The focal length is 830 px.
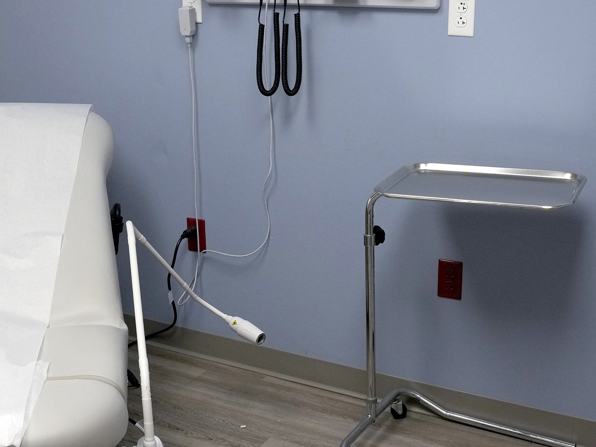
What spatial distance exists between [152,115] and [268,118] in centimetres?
43

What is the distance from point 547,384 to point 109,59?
166cm

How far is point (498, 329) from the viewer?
7.43 ft

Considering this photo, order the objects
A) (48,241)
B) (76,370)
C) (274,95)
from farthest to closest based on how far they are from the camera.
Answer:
(274,95)
(48,241)
(76,370)

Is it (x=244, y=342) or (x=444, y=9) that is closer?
(x=444, y=9)

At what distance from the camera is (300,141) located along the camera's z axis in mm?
2425

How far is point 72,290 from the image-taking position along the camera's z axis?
193 centimetres

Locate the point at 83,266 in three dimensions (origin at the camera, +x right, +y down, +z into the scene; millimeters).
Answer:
(-509, 103, 1974)

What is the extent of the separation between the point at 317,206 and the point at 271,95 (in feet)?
1.15

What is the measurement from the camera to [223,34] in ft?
8.09

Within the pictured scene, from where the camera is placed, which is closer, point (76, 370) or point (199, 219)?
point (76, 370)

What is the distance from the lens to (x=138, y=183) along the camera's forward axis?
276 centimetres

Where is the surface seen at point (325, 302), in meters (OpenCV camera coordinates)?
(0.08, 0.24, 2.51)

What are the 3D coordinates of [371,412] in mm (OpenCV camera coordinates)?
(193, 500, 2222)

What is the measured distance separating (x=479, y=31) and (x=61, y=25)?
1411 mm

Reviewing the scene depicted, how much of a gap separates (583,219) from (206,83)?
117 cm

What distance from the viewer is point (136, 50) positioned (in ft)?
8.64

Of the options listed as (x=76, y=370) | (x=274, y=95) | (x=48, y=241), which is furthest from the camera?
(x=274, y=95)

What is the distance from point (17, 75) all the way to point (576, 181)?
6.28 ft

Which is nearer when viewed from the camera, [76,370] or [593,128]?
[76,370]

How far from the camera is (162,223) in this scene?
2751 mm

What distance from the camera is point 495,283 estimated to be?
7.34 feet

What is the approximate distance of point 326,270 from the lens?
2477 mm
